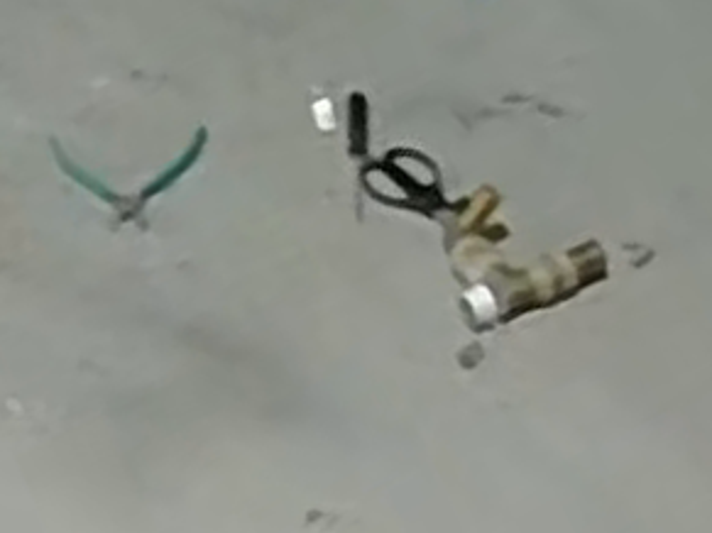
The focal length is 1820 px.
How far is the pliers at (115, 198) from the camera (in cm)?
143.3
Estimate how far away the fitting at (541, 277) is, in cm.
136.6
